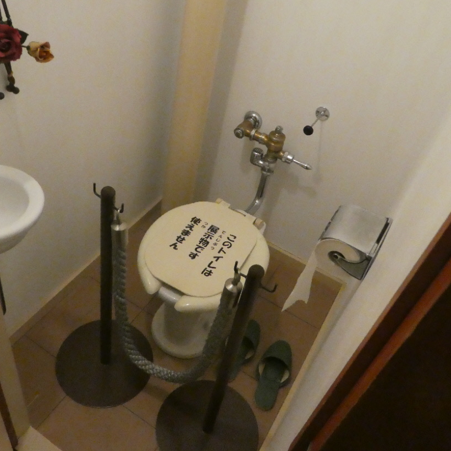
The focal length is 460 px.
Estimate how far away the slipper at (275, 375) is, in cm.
142.3
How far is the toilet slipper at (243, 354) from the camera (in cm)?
147.2
